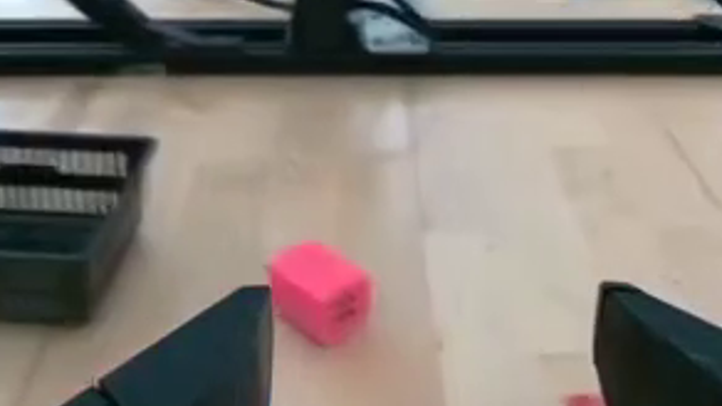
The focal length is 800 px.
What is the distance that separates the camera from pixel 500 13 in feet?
2.38

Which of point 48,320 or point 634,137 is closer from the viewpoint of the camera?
point 48,320

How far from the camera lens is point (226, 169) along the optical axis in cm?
51.7

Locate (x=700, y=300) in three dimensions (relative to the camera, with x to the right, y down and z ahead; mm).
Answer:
(176, 50, 415)

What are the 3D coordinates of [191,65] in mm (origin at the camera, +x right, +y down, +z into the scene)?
(-133, -108, 624)

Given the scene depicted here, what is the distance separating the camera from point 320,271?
38.6 cm

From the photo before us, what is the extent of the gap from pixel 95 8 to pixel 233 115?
0.458 feet

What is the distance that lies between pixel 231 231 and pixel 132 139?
7.6 cm

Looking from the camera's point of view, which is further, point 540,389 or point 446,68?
point 446,68

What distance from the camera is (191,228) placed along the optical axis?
0.46 metres

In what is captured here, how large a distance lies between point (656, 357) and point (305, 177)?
1.410ft

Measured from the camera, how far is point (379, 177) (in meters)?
0.51

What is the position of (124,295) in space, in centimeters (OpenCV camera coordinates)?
(-12.2, 4.8, 41.3)

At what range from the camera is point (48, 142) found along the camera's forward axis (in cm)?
44.5

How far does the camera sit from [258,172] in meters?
0.52

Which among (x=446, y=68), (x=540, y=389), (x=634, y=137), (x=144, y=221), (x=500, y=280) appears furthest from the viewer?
(x=446, y=68)

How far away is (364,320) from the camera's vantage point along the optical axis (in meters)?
0.40

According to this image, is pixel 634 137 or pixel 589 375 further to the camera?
pixel 634 137

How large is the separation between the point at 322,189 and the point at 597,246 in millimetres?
168

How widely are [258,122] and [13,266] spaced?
0.24m

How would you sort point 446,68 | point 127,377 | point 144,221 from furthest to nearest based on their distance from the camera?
point 446,68, point 144,221, point 127,377

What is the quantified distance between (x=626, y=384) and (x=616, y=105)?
53.3cm

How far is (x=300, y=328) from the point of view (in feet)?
1.28
